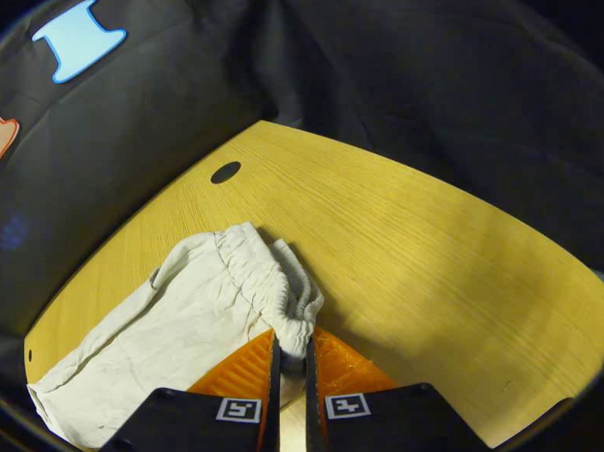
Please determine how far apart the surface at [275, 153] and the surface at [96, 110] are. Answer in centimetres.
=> Around 35.2 centimetres
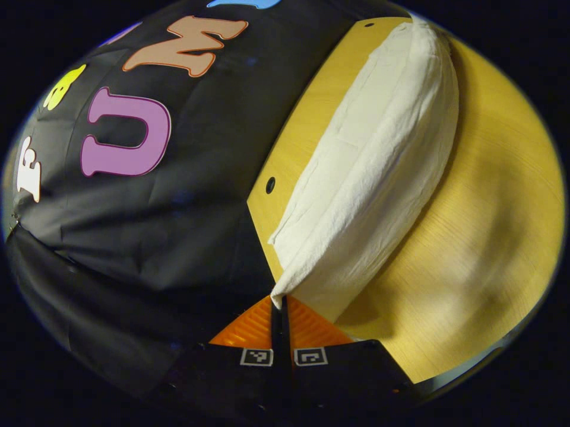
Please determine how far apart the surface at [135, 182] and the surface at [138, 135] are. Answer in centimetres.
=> Around 17.4 centimetres
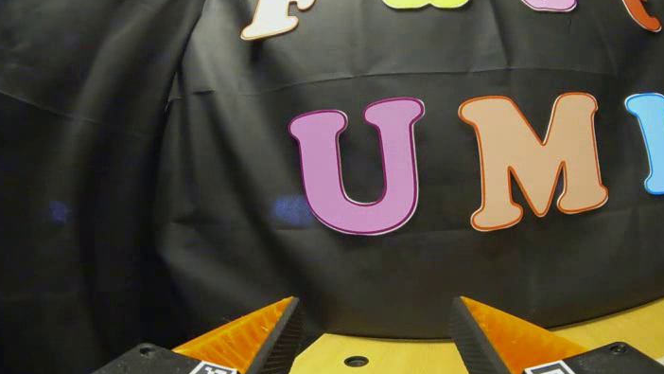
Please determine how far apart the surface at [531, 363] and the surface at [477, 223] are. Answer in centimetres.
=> Around 54.5 centimetres
